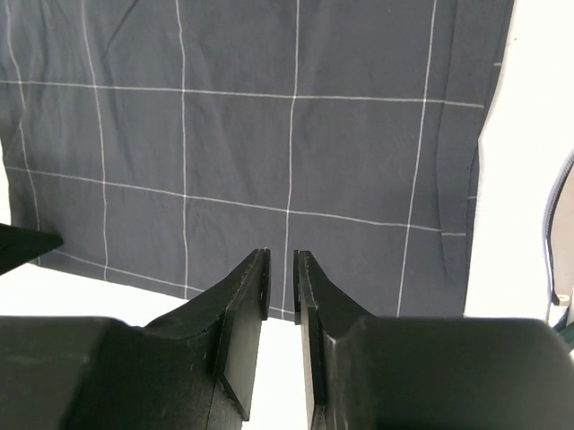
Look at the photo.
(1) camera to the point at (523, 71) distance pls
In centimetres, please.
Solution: 21.9cm.
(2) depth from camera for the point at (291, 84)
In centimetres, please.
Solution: 26.4cm.
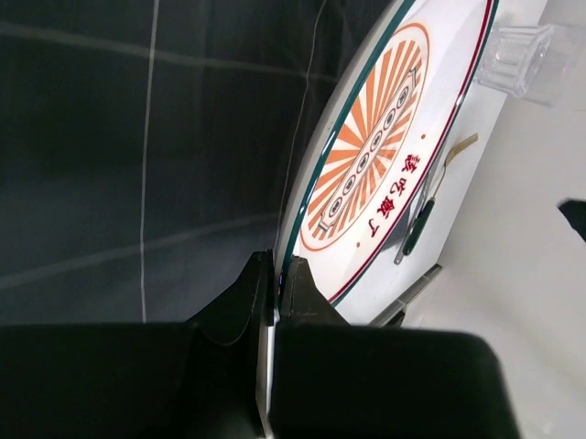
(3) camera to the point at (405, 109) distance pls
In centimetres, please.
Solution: 19.6cm.
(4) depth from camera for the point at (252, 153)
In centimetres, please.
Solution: 20.4cm.
